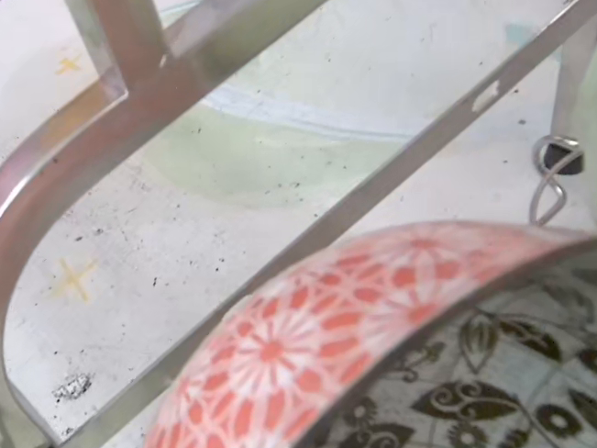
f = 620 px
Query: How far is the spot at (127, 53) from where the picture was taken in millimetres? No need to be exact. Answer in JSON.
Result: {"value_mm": 116}
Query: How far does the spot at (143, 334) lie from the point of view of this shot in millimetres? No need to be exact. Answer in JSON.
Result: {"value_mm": 268}
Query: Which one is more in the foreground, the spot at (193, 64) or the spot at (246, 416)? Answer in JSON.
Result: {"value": "spot at (246, 416)"}
